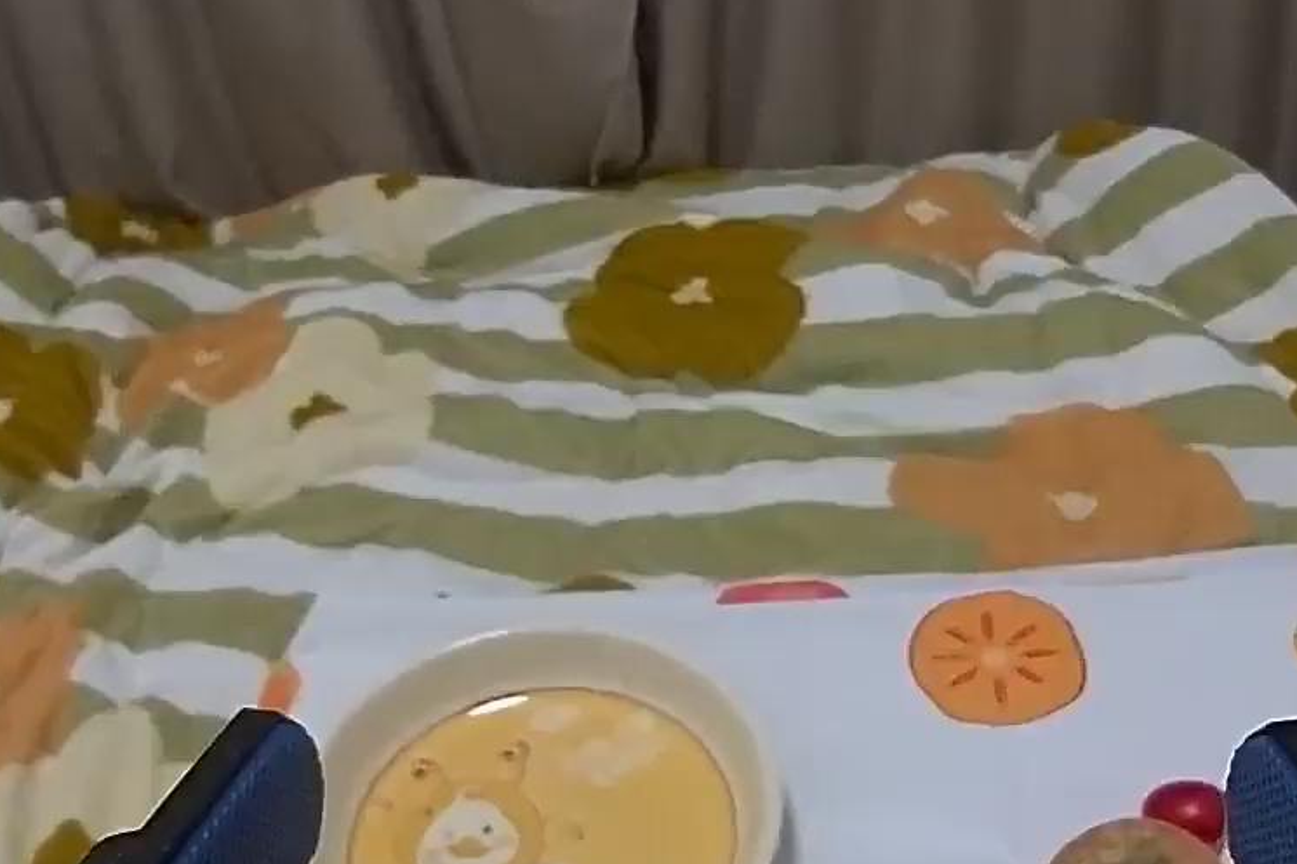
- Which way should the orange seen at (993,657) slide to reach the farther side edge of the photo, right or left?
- left
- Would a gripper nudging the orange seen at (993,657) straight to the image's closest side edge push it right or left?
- right
